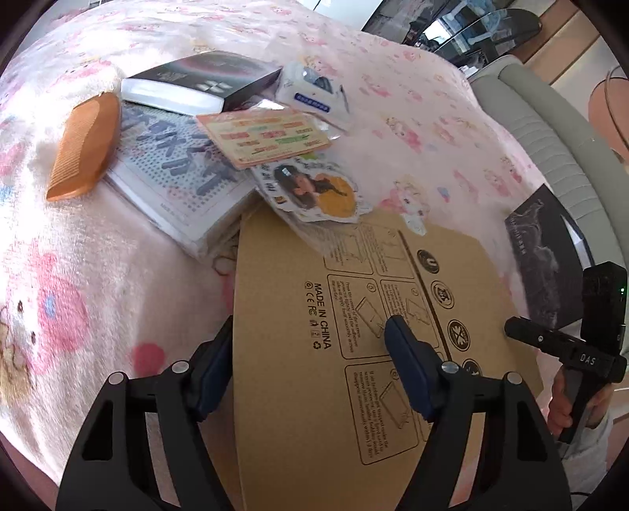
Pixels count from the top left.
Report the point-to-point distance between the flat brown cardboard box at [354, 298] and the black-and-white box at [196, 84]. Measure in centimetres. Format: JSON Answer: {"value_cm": 19.6}
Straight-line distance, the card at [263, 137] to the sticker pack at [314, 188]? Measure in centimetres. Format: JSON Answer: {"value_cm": 5.3}
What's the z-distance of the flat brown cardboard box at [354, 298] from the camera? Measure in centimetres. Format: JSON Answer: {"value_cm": 13.1}
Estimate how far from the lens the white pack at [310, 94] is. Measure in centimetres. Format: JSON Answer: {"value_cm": 23.7}
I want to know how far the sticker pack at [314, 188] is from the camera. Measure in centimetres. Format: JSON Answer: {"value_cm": 16.1}
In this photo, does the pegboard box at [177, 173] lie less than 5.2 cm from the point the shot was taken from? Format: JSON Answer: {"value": false}
